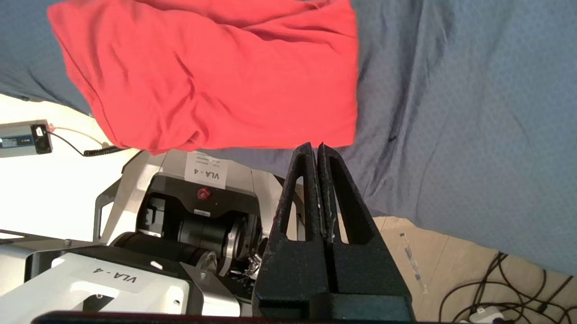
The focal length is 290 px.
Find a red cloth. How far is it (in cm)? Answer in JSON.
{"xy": [201, 73], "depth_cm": 28.5}
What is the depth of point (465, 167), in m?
0.314
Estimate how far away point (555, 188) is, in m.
0.310
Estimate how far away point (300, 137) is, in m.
0.286
